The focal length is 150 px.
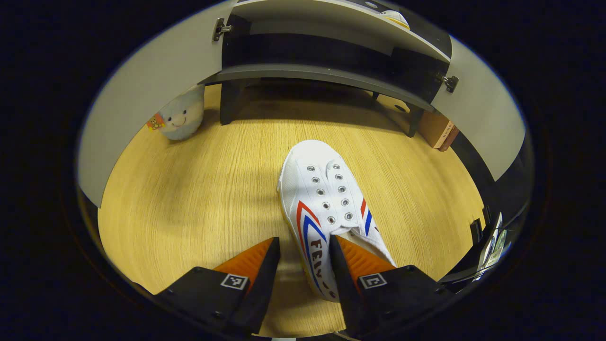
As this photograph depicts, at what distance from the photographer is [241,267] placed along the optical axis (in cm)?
8.4

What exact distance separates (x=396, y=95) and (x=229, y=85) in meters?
0.318

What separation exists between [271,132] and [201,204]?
175 mm

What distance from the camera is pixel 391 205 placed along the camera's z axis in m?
0.206

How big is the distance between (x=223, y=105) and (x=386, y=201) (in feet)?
1.113

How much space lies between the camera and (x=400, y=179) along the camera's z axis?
0.811ft

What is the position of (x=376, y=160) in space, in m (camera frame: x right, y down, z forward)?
(0.141, -0.025, 0.265)

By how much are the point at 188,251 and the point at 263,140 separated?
220mm

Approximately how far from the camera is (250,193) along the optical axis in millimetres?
179

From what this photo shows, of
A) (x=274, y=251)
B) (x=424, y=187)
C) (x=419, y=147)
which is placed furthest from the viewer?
(x=419, y=147)

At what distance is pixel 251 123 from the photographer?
264mm

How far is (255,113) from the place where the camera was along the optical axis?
28.8 cm

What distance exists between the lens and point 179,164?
186mm

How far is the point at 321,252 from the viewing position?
12.4cm

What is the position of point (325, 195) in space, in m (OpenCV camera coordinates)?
(0.025, 0.029, 0.159)

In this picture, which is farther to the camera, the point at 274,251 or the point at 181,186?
the point at 181,186

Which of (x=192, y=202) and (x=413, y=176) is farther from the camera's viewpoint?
(x=413, y=176)

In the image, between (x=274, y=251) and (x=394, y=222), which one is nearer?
(x=274, y=251)

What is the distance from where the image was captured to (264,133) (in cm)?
25.1

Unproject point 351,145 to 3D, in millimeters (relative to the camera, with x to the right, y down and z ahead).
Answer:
(95, -58, 278)

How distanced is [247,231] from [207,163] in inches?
5.14

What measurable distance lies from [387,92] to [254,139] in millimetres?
271

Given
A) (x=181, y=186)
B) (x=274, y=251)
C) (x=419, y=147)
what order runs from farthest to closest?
(x=419, y=147)
(x=181, y=186)
(x=274, y=251)
